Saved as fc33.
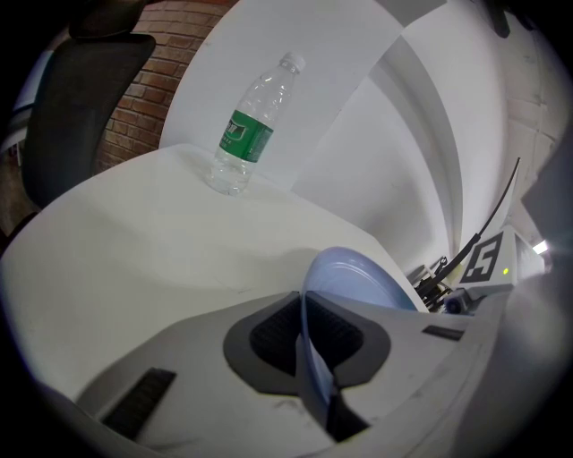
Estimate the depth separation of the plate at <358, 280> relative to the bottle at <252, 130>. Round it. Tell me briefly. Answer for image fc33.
Looks like 3 cm.
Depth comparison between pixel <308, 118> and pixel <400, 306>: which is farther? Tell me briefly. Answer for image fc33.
Pixel <308, 118> is further away.
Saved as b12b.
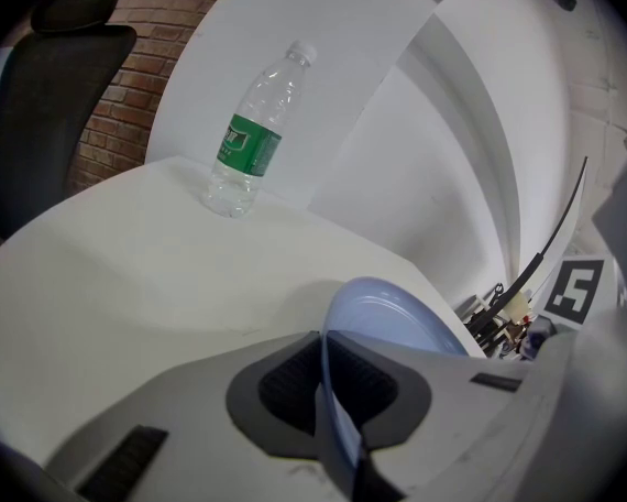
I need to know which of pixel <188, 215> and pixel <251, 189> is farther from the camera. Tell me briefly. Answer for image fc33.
Pixel <251, 189>, I'd say.
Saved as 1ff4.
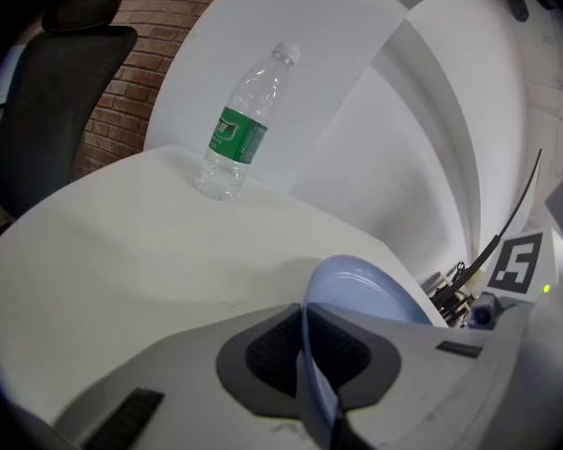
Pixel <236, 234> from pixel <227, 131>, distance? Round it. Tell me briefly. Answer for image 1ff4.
I'd say 13 cm.
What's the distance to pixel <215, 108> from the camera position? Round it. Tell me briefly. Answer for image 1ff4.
Around 27 cm.
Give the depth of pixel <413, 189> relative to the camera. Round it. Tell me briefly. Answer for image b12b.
It's about 62 cm away.
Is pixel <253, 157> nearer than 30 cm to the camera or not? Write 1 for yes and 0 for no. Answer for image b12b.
1
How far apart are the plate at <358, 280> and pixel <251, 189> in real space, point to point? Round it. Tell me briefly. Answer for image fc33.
26 cm or so.
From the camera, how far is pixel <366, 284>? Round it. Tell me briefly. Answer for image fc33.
Roughly 18 cm from the viewpoint.
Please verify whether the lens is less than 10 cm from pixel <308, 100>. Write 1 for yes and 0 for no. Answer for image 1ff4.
0
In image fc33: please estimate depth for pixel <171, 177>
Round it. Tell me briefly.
The camera is 15 cm from pixel <171, 177>.
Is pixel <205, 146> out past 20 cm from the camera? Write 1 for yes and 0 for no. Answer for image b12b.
1
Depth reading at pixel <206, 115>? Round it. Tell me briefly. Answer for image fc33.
Approximately 24 cm.
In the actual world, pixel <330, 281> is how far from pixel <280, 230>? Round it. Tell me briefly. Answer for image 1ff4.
roughly 11 cm
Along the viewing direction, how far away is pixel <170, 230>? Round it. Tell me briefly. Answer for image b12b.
Roughly 13 cm from the viewpoint.
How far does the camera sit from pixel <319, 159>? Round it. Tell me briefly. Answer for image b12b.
That's 34 cm.
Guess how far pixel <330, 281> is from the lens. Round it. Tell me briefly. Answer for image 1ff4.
Looks like 16 cm.
